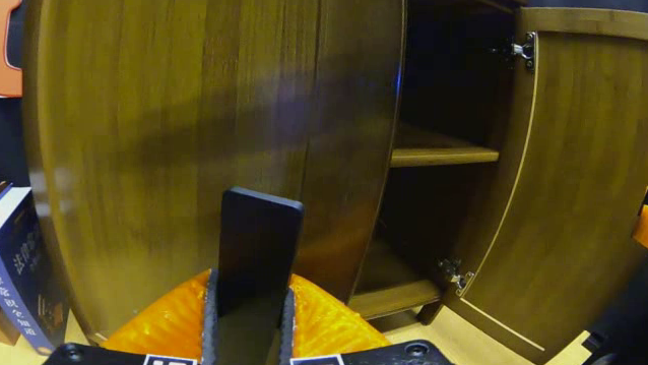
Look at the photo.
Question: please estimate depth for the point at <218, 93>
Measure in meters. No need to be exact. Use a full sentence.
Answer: The point at <218, 93> has a depth from the camera of 0.15 meters.

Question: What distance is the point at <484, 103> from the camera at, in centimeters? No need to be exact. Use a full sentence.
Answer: The point at <484, 103> sits 40 centimeters from the camera.

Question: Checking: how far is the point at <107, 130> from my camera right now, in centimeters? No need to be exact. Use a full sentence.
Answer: The z-distance from the camera to the point at <107, 130> is 17 centimeters.

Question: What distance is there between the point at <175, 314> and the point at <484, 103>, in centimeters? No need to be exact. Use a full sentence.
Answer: The actual distance between the point at <175, 314> and the point at <484, 103> is close to 44 centimeters.

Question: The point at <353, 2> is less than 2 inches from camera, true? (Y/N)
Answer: N.

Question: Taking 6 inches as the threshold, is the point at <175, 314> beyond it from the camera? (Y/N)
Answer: N.

